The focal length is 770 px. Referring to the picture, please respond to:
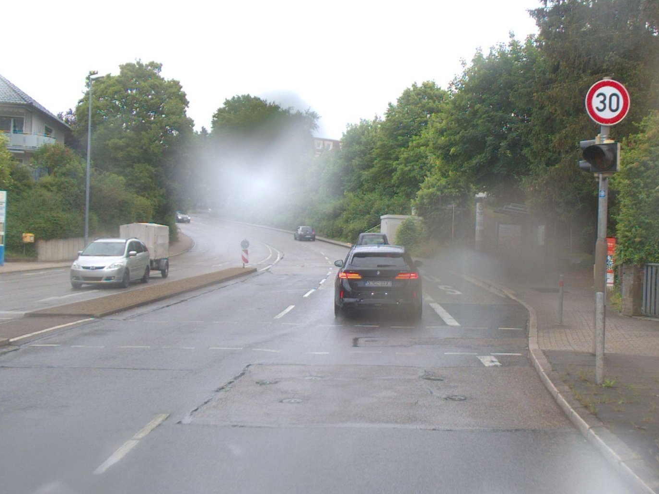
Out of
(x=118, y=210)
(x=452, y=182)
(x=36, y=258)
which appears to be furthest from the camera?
(x=118, y=210)

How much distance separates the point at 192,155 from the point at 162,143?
351cm

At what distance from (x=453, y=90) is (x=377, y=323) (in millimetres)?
30413

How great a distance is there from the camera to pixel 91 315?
1624 cm

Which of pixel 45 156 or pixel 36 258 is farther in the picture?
pixel 45 156

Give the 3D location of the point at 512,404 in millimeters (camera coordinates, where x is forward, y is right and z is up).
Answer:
(7852, 1883, -1548)

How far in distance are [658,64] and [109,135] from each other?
5282 centimetres

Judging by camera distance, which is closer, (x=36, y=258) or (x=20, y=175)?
(x=36, y=258)

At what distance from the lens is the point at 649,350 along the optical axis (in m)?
11.3

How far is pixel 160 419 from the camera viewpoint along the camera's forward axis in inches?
283

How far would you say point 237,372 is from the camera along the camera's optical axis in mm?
9905

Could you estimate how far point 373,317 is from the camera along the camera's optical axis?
15530mm

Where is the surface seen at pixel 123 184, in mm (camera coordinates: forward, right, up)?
(53218, -13815, 4009)

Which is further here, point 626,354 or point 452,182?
point 452,182

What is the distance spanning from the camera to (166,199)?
201 ft

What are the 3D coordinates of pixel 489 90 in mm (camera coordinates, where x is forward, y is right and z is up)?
(39792, 8284, 7726)

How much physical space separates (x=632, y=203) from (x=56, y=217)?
114 ft

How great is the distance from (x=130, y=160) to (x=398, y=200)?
26129 millimetres

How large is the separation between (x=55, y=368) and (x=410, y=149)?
67.9 metres

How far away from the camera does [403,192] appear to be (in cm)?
7522

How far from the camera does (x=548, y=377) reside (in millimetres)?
8961

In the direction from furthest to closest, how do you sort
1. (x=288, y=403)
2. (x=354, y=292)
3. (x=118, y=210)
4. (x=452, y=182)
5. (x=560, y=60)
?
(x=118, y=210) > (x=452, y=182) > (x=354, y=292) > (x=560, y=60) > (x=288, y=403)

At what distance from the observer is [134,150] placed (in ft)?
193
